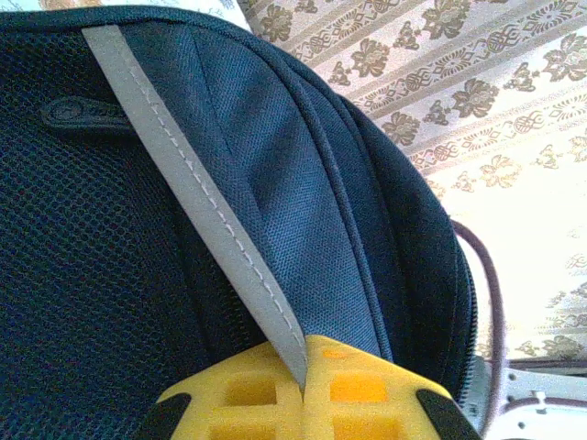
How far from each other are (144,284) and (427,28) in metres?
0.646

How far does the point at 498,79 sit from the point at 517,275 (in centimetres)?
38.9

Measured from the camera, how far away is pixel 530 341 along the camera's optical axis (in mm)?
777

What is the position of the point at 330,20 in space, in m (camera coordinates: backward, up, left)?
(-0.640, 0.361, -0.061)

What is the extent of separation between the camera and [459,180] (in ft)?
2.222

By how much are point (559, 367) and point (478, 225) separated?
0.343 metres

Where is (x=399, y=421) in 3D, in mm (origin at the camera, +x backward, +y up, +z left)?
(-57, -32, -17)

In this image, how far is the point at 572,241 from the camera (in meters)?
0.645

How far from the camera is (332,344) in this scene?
0.083 meters

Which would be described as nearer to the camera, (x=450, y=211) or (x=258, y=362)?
(x=258, y=362)

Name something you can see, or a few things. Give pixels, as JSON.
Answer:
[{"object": "student bag", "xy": [367, 211]}]

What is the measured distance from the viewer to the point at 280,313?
7.3 cm

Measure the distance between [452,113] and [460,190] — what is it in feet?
0.489

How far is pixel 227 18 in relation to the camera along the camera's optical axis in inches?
23.54

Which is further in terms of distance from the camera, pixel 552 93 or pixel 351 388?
pixel 552 93

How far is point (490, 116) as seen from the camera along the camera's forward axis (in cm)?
60.6

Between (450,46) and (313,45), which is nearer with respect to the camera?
(450,46)

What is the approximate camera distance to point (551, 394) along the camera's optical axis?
28.1 centimetres
